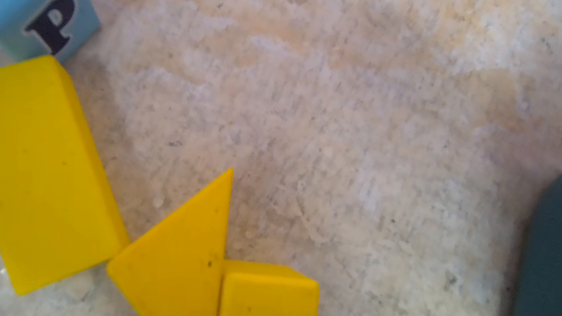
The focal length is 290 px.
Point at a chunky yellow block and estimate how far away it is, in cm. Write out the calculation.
Location: (16, 110)
Endpoints: (1, 68), (74, 273)
Size in the image = √((74 − 1)² + (273 − 68)²) = 218 px
Actual size ≈ 5.9 cm
Distance from the camera = focal length × actual size ÷ size in the image = 290 × 5.9 ÷ 218 = 7.8 cm
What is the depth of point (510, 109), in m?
0.140
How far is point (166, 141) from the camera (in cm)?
10.7
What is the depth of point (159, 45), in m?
0.109
